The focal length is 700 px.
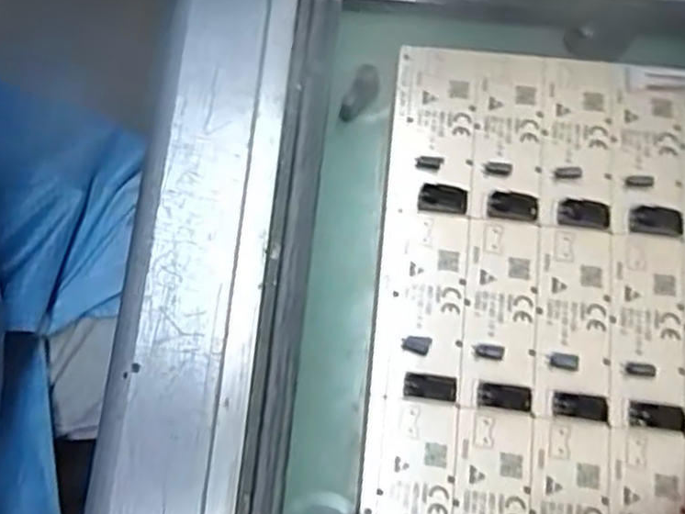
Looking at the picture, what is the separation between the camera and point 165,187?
0.242 meters

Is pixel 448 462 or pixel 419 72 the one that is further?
pixel 419 72

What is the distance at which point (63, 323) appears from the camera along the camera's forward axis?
0.432 m

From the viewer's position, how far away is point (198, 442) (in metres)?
0.228

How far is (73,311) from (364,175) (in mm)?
261

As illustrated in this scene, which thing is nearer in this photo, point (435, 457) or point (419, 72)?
point (435, 457)

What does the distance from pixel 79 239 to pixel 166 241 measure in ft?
0.800

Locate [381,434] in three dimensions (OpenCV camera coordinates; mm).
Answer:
(11, 59, 241)

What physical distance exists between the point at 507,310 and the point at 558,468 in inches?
2.08

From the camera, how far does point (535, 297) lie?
25.2 cm

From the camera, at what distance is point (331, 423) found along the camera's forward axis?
9.48 inches

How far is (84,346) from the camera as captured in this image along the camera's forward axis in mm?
450

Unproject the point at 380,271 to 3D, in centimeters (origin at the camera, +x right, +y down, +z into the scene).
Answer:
(1.2, 0.4, 25.2)

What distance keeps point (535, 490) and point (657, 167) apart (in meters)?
0.121

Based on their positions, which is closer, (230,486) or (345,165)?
(230,486)

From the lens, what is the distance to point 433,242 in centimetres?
25.4

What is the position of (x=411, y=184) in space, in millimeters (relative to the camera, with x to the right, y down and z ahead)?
(23, -27, 257)

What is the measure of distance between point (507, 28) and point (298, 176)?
0.330 ft

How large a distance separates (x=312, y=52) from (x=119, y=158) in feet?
0.921

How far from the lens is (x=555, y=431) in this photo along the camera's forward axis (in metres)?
0.244

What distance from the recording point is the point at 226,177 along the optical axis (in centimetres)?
24.5
